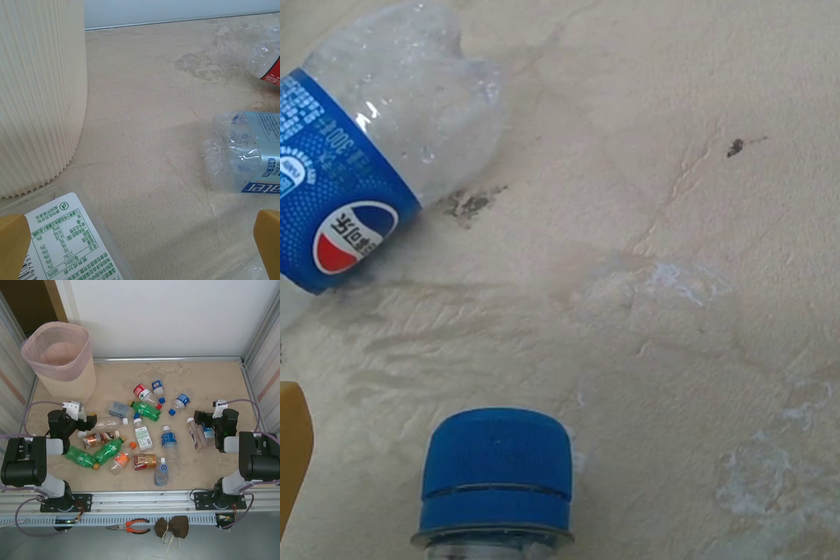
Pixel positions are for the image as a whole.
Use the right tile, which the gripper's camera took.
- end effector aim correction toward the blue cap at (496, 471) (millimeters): 20 left, then 23 down
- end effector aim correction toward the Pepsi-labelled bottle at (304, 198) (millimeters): 80 left, then 3 up
